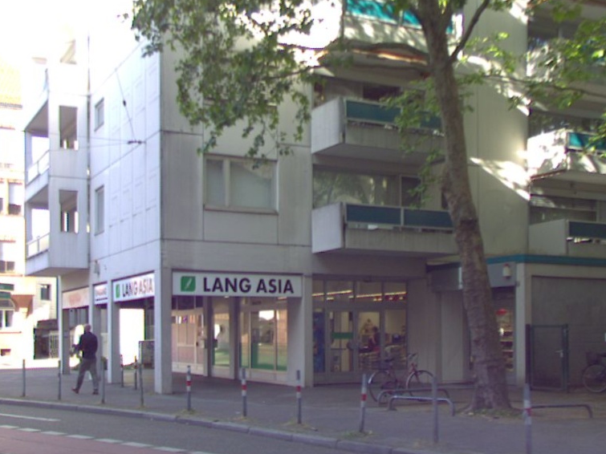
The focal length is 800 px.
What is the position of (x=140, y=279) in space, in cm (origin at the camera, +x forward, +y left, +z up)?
(2214, 454, -141)

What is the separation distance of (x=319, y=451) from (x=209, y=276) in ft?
34.4

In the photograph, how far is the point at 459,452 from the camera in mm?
10395

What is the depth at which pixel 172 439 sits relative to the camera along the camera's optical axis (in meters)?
12.3

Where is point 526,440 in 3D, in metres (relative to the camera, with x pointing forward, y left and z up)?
(11.26, -3.14, -2.93)

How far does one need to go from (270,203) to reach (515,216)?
28.8 feet

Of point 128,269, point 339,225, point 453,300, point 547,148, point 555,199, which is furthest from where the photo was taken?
point 555,199

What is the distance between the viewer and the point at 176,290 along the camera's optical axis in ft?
67.9

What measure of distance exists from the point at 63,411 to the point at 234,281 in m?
6.18

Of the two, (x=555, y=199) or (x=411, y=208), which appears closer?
(x=411, y=208)

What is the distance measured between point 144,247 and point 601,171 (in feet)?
48.3

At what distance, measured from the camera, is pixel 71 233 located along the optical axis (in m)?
28.2

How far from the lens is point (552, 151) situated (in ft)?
85.7

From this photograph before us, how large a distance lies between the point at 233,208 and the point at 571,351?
929cm

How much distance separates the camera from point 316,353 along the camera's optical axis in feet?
77.3

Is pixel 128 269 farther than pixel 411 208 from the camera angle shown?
No

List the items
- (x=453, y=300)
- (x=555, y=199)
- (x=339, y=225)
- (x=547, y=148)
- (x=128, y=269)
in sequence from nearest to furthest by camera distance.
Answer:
1. (x=339, y=225)
2. (x=128, y=269)
3. (x=453, y=300)
4. (x=547, y=148)
5. (x=555, y=199)

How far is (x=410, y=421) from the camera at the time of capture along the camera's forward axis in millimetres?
13822

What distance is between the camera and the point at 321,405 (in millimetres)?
17281

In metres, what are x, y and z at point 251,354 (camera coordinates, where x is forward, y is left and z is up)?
(29.08, 1.88, -4.56)

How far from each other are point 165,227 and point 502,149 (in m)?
11.9

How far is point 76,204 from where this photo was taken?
28695 millimetres
